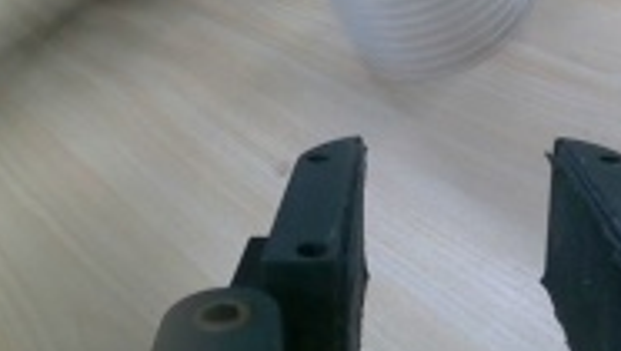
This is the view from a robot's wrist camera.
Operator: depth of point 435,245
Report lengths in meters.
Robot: 0.204 m.
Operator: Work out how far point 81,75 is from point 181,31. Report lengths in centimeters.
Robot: That's roughly 5.3 cm.
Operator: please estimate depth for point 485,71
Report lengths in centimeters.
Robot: About 23.4 cm.
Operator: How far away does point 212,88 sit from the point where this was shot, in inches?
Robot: 11.7 in, roughly.
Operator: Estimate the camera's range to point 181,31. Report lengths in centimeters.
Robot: Its depth is about 33.2 cm.
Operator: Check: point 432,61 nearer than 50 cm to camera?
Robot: yes
